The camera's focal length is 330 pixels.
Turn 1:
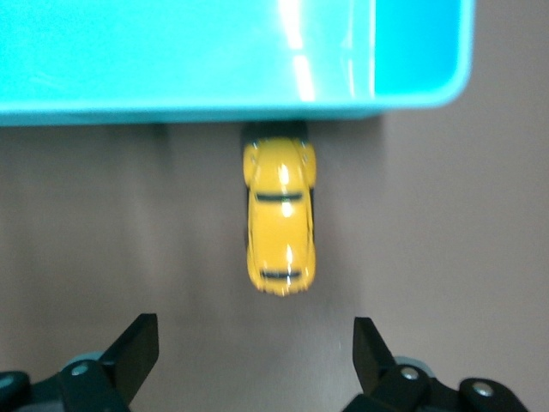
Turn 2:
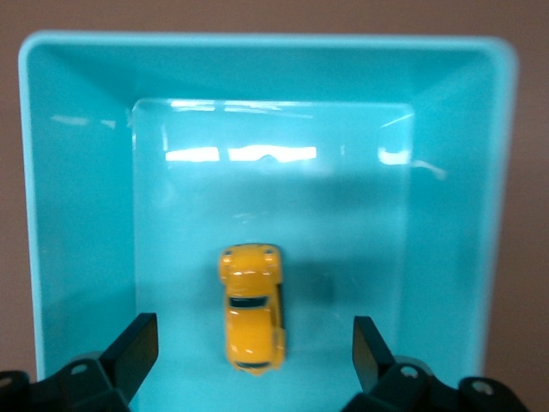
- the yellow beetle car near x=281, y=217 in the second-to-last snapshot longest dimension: 10.6 cm.
